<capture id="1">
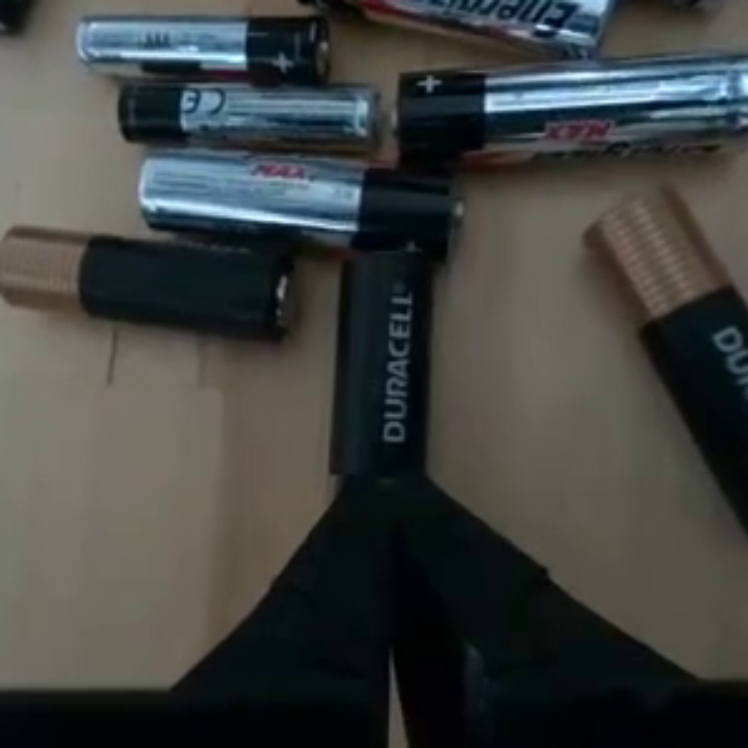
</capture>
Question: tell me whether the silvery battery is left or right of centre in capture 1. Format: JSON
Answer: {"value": "left"}

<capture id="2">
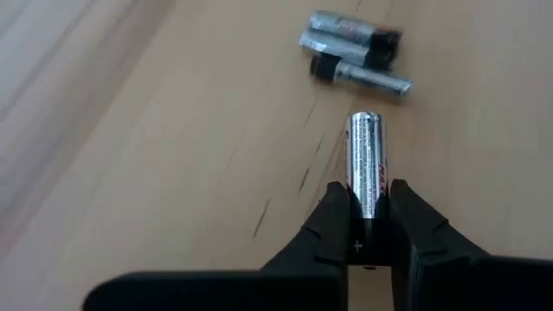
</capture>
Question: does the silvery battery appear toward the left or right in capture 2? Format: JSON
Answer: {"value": "right"}

